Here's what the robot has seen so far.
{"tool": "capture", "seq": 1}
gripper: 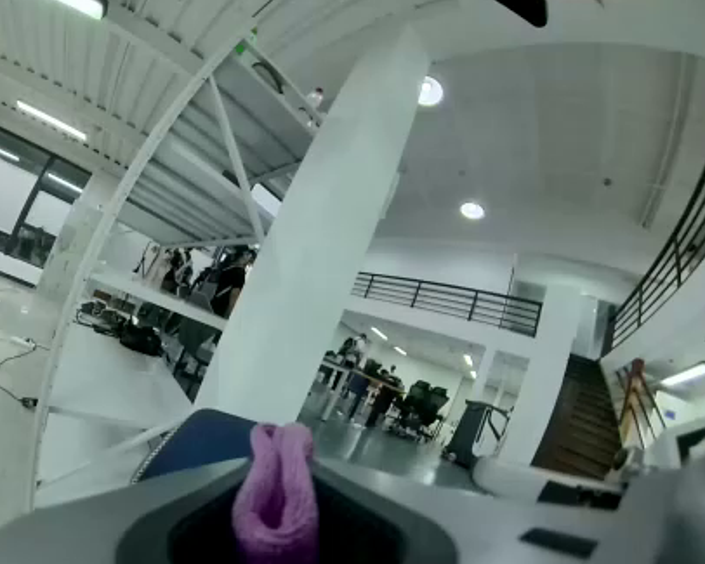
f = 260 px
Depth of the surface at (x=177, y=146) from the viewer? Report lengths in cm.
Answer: 61.9 centimeters
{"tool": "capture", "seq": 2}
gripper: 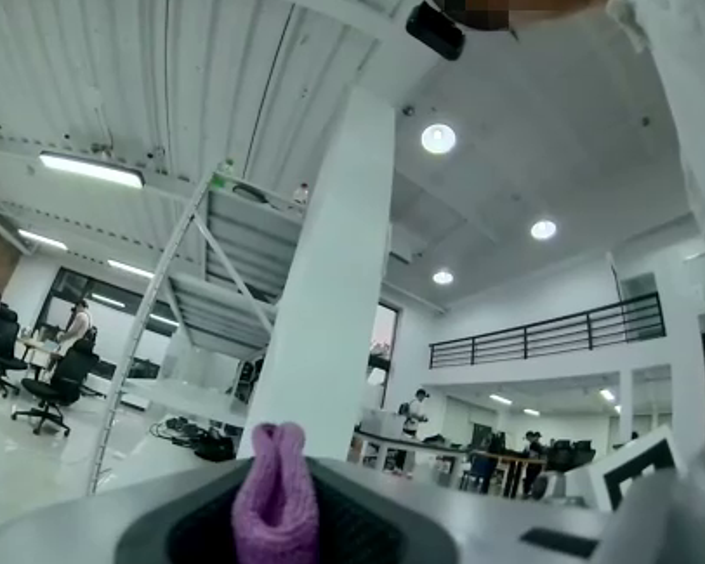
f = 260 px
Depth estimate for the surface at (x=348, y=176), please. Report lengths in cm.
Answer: 96.6 centimeters
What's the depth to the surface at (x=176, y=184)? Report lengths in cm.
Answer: 221.9 centimeters
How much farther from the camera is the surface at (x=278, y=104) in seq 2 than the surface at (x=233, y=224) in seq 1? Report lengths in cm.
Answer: 52.6 centimeters
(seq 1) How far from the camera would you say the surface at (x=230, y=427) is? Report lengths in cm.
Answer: 51.0 centimeters
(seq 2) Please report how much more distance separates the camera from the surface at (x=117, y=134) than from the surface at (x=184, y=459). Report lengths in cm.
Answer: 65.1 centimeters
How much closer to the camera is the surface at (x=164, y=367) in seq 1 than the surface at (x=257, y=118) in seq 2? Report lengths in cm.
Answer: 60.5 centimeters
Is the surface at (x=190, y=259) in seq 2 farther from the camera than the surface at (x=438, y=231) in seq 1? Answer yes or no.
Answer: no
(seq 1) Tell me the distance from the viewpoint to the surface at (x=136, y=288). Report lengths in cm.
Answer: 53.9 centimeters
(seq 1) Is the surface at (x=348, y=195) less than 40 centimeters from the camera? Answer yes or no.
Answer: no
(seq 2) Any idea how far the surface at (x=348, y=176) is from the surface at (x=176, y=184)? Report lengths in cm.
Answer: 220.1 centimeters
